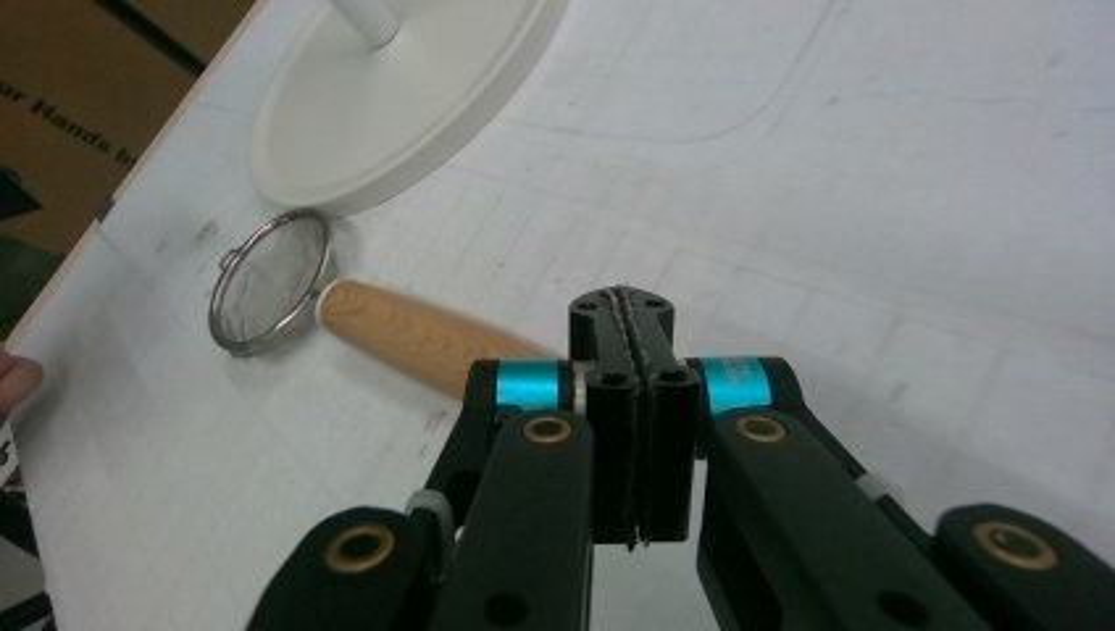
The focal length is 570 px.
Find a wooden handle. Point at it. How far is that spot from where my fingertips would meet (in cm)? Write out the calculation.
Where the fingertips would meet: pixel (602, 348), depth ≈ 11.2 cm
Wooden handle: pixel (427, 340), depth ≈ 17.8 cm
Ahead = object depth − fingertip depth = 17.8 − 11.2 = 6.6 cm
Right of the fingertips ≈ -4.9 cm
Down from the fingertips ≈ 0.1 cm
Straight-line distance = √(ahead² + right² + down²) = √(6.6² + (-4.9)² + 0.1²) = 8.2 cm
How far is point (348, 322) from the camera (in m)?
0.20
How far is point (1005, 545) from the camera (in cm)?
5.4
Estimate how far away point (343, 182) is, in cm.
25.5
